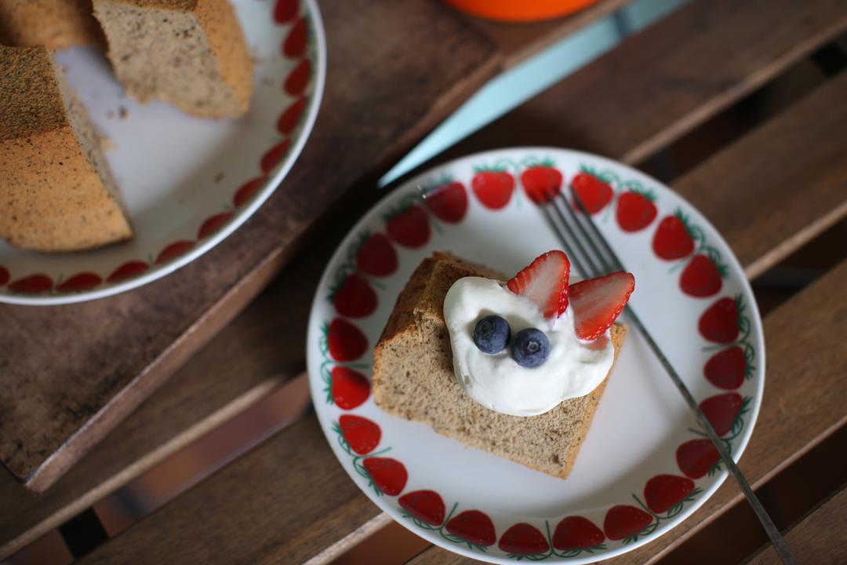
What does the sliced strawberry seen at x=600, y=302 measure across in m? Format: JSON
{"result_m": 0.019}

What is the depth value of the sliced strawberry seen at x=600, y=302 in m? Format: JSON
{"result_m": 0.407}

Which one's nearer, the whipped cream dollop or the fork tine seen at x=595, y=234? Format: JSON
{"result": "whipped cream dollop"}

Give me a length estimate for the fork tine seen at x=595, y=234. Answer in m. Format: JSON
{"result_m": 0.040}

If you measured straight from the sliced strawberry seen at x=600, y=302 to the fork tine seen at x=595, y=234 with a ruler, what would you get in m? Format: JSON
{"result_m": 0.067}

